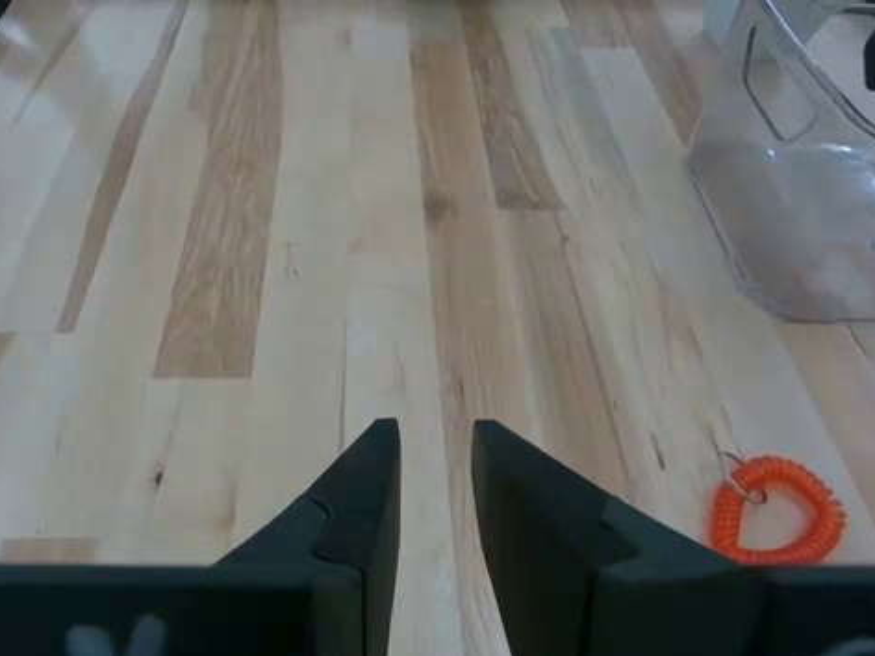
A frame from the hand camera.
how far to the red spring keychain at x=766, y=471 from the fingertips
Approximately 211 millimetres
